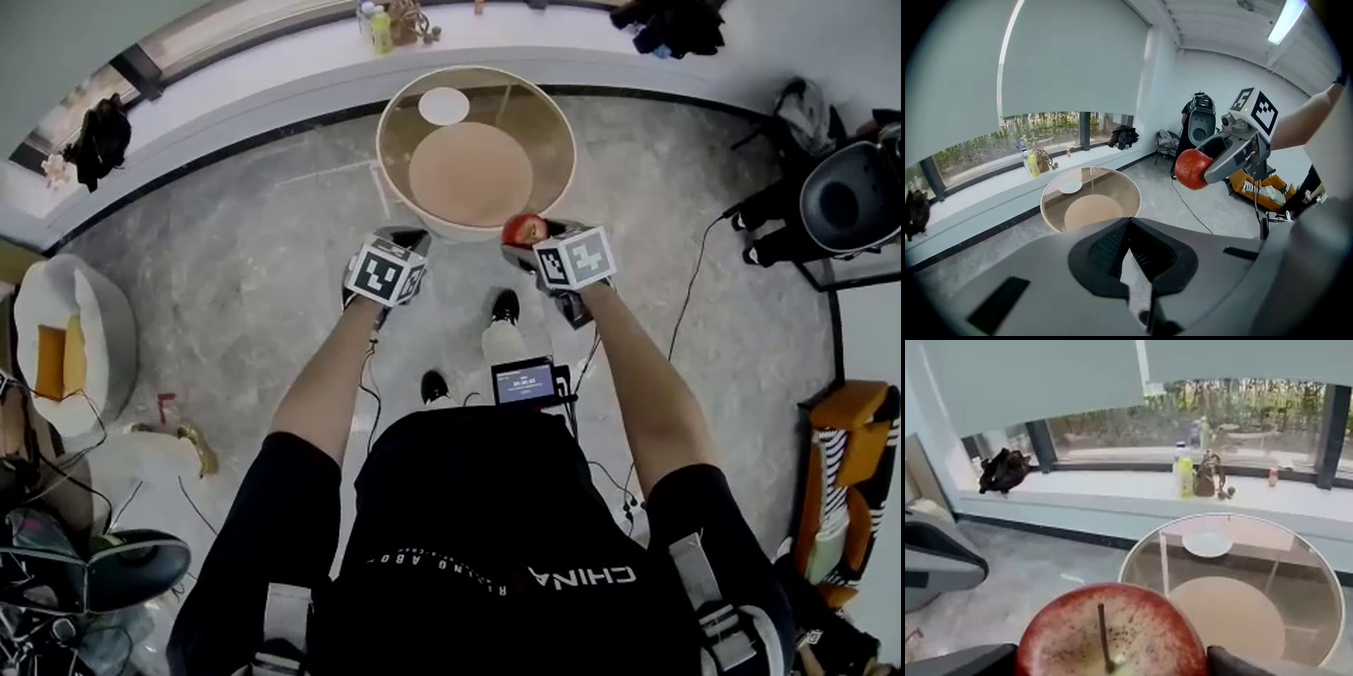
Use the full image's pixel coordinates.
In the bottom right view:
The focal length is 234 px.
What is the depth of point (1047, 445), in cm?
169.9
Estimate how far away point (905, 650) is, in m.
1.172
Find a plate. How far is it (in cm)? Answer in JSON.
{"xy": [1206, 541], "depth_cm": 75.2}
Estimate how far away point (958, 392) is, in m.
1.586
